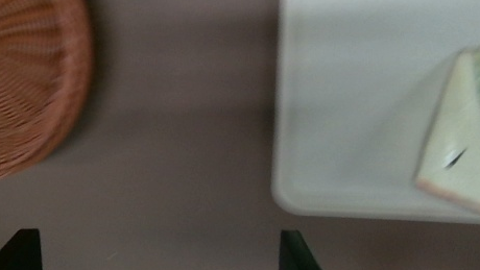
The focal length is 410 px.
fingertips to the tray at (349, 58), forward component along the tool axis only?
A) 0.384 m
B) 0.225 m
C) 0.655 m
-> B
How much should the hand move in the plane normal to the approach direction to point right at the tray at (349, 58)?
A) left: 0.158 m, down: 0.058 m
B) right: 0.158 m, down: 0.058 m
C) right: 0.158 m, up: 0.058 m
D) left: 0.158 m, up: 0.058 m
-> C
